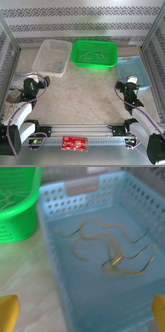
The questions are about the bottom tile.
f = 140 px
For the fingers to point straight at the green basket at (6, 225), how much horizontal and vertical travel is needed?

5.4 inches left / 0.4 inches up

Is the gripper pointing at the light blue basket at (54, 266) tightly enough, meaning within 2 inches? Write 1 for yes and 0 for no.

1

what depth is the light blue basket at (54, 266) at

roughly 6.0 inches

